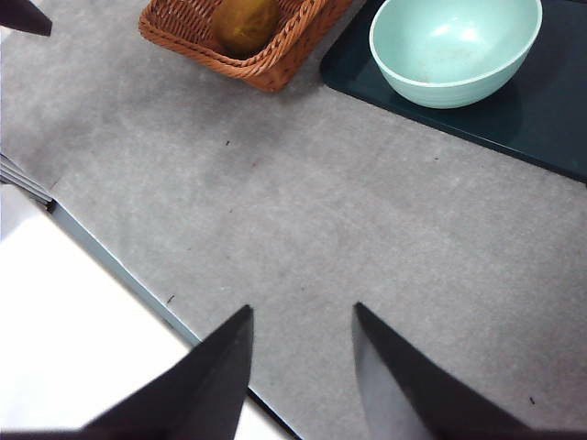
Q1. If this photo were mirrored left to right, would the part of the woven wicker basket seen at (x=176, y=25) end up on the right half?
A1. Yes

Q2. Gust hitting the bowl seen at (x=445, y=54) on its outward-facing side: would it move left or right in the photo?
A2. Left

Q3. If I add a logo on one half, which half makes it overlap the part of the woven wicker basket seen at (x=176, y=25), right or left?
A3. Left

